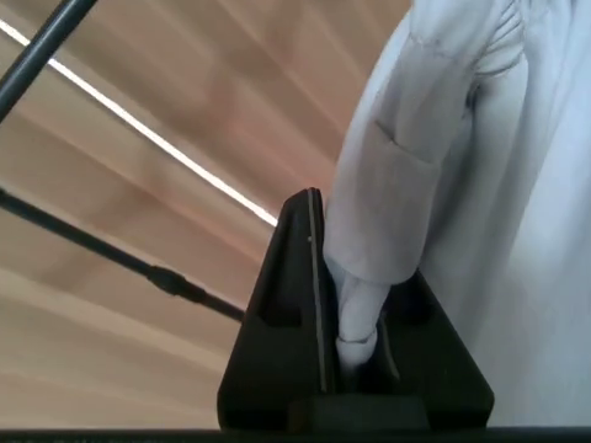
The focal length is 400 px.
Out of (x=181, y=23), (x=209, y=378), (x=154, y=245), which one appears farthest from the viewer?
(x=209, y=378)

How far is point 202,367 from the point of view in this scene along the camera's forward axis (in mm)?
1129

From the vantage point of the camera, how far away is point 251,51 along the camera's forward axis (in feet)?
2.349

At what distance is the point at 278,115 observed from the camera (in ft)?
2.609

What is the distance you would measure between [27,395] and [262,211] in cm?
70.8

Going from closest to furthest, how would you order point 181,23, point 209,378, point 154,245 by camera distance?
point 181,23, point 154,245, point 209,378

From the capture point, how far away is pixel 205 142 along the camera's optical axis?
771 mm

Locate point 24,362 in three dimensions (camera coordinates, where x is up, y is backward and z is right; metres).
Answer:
(-0.314, -0.885, -0.604)

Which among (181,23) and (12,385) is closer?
(181,23)

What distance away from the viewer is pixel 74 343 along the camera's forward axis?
917mm

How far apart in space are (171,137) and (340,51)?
0.360m

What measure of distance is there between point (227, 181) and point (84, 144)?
268 millimetres

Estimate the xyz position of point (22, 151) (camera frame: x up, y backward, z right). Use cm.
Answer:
(11.6, -66.5, -45.5)

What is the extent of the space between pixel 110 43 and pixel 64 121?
150mm

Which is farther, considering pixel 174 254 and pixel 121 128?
pixel 174 254

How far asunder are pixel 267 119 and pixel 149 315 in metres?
0.535

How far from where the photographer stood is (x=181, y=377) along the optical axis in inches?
43.84

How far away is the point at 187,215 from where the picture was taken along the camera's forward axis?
847mm

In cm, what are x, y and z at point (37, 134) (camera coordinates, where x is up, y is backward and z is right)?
(14.5, -66.5, -43.0)

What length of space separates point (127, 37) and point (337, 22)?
37.0cm

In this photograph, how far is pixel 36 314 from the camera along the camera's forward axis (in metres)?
0.839

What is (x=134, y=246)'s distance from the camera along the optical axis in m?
0.827

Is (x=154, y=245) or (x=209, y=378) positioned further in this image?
(x=209, y=378)
